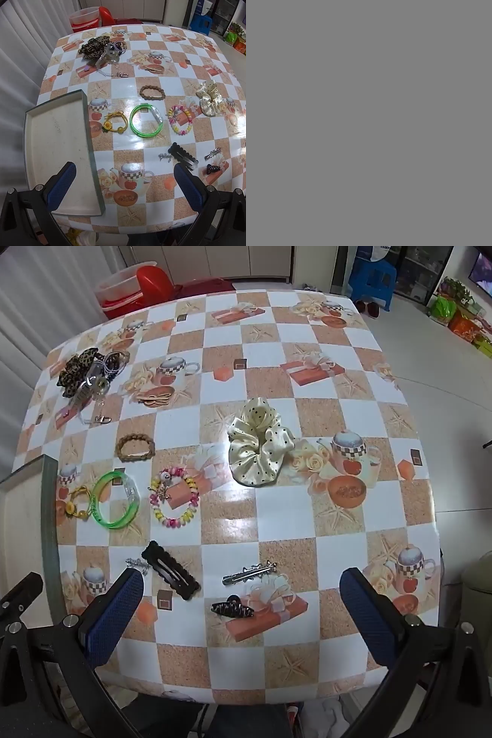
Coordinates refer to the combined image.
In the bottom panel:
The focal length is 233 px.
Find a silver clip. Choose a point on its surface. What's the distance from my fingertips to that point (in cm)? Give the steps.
Where the fingertips would meet: at (242, 569), depth ≈ 12.9 cm
Silver clip: at (249, 574), depth ≈ 25.8 cm
Forward = object depth - fingertip depth = 25.8 - 12.9 = 12.9 cm
Right of the fingertips ≈ 0.9 cm
Down from the fingertips ≈ 4.3 cm
Total distance = √(forward² + right² + down²) = √(12.9² + 0.9² + 4.3²) = 13.6 cm
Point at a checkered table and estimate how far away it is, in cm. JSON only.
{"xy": [323, 541], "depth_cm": 26.0}
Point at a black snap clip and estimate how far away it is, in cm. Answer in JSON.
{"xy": [171, 575], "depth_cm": 25.8}
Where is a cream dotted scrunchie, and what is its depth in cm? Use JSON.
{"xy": [260, 445], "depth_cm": 27.5}
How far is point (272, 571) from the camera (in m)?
0.26
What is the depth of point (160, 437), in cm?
30.1
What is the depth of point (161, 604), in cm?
25.6
